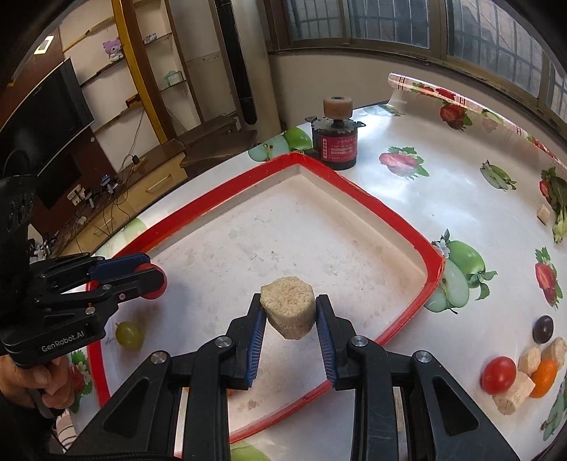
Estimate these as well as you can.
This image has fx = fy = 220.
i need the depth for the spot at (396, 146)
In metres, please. 0.287
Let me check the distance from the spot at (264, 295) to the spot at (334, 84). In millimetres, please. 1645
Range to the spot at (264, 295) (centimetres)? 10.8
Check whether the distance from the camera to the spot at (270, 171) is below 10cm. No
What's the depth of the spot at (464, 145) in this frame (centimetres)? 28.2
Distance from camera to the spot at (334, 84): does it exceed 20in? Yes
